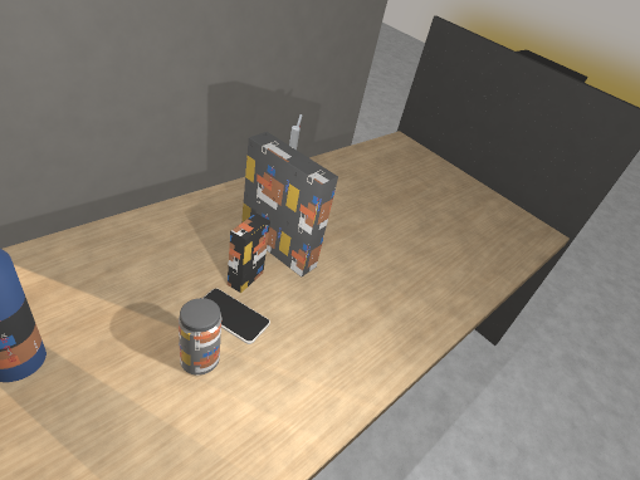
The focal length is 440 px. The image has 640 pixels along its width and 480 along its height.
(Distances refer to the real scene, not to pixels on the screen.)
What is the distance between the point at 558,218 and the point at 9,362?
1509mm

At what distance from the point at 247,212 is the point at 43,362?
518 millimetres

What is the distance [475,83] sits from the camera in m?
1.496

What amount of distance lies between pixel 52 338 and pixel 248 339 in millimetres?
357

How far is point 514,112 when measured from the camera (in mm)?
1429

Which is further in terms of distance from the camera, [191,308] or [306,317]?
[306,317]

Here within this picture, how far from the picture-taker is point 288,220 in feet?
3.344

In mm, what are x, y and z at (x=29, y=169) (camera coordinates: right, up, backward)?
(-743, 182, -1174)

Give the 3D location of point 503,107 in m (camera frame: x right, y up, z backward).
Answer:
(0.623, 0.450, -1.452)

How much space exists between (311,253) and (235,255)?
0.186 meters

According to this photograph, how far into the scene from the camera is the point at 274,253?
1.110m

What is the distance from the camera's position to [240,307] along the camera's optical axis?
0.968m

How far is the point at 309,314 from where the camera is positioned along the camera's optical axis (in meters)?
0.996

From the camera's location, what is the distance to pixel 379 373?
90.9 centimetres

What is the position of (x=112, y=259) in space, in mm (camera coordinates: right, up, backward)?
(-466, -44, -1019)

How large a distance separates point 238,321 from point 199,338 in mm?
181

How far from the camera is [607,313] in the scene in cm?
210.8

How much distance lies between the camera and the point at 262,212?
107.4cm

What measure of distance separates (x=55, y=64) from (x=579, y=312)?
2.274m
